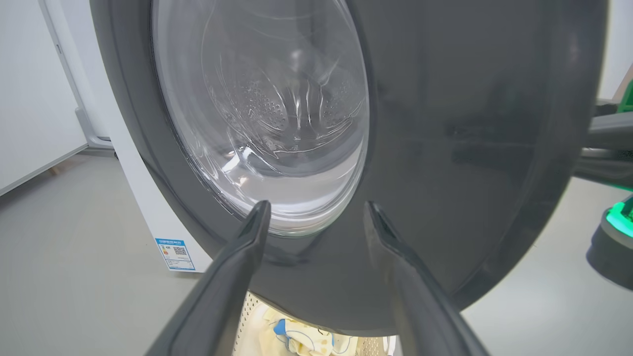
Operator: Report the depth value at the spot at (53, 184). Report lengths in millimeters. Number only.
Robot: 912
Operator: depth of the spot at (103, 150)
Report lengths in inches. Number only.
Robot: 45.8
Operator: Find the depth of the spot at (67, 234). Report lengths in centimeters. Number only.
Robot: 69.9
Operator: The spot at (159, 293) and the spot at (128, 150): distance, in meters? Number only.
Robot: 0.356
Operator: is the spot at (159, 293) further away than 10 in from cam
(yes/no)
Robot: Yes
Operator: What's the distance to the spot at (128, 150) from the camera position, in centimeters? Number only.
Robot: 40.3
